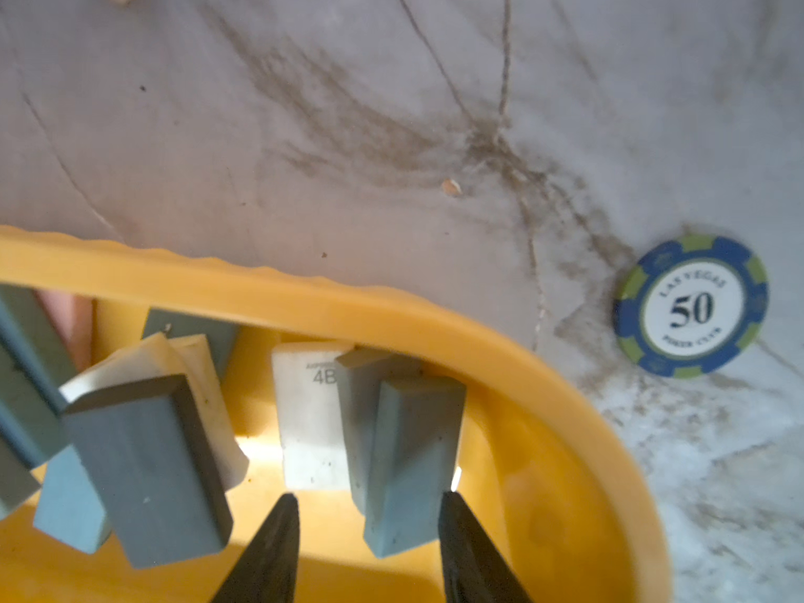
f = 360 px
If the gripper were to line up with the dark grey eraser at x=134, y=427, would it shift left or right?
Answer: left
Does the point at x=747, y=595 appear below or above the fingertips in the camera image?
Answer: below
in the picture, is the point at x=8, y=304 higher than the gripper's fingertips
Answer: yes
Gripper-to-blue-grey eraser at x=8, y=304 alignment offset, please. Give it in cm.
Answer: left 9.9, then up 4.7
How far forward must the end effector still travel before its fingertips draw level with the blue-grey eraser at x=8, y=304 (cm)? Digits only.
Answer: 2.3
